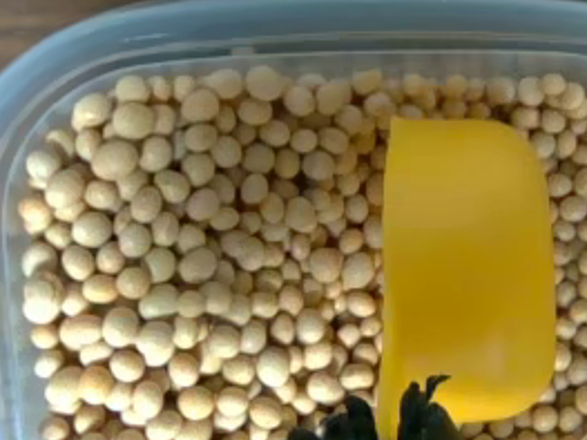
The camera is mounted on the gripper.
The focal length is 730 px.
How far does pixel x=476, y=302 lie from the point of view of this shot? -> The depth is 13 cm.
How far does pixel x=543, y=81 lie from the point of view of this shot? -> The depth is 16 cm.
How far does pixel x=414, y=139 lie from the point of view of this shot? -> The depth is 14 cm.
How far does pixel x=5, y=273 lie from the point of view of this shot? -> The depth is 14 cm.
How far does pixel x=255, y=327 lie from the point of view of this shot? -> The depth is 15 cm.
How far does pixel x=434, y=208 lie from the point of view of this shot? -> The depth is 13 cm.
